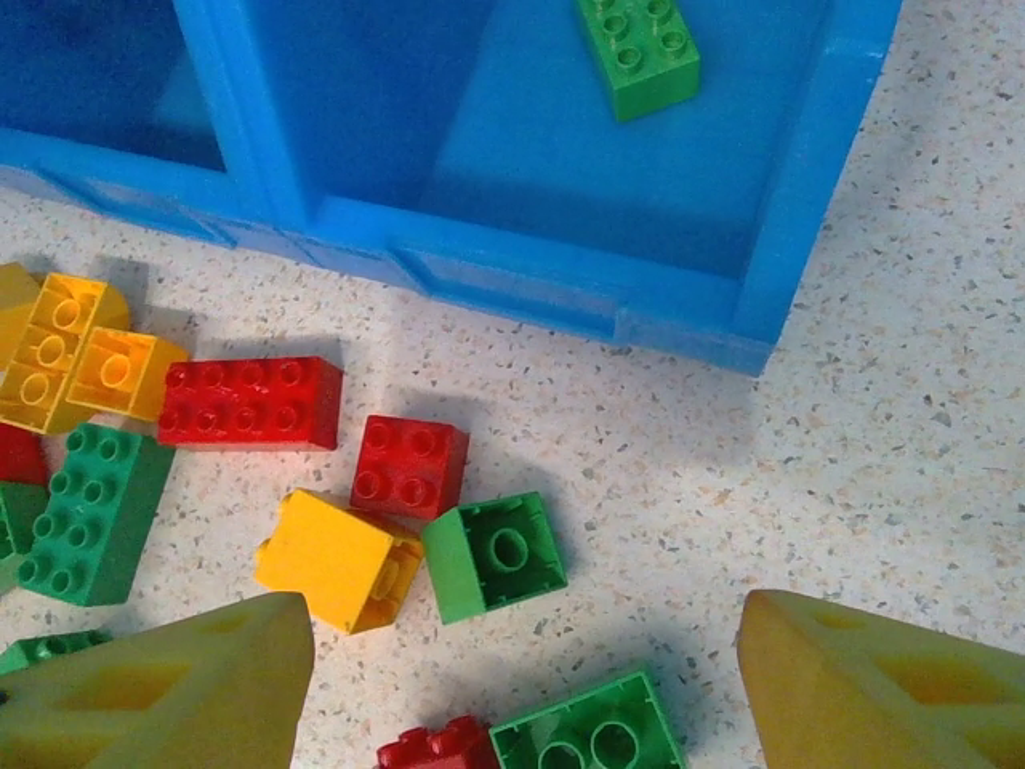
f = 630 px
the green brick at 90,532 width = 1.4 inches
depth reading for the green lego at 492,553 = 7.4 inches
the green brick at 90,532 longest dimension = 2.5 inches
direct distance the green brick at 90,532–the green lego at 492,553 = 5.8 inches
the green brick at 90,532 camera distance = 8.7 inches
